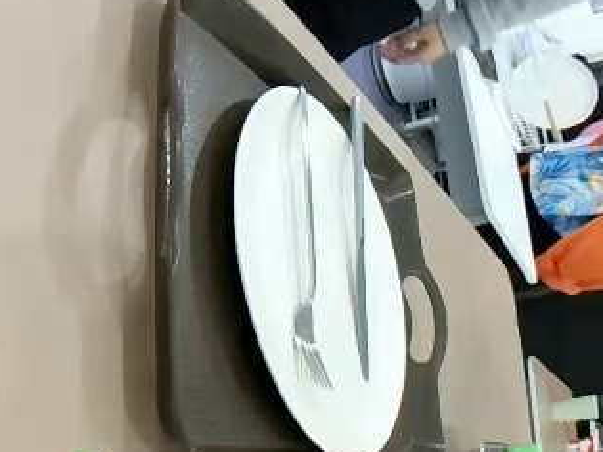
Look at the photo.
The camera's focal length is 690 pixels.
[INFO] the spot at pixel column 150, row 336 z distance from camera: 12in
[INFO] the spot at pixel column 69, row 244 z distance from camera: 11in
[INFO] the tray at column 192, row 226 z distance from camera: 14in
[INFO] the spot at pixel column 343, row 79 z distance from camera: 26in
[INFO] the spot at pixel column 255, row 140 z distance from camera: 16in
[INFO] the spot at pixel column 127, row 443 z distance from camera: 11in
